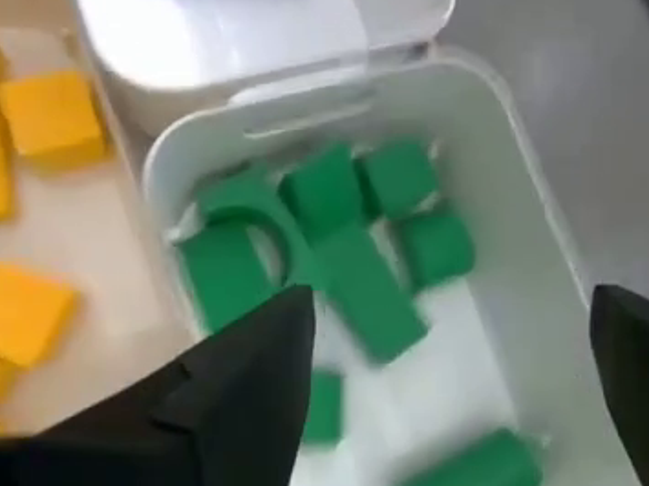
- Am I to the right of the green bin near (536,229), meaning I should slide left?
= No.
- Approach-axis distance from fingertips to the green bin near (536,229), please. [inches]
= 4.9
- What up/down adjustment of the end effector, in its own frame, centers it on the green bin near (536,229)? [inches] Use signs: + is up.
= -1.4
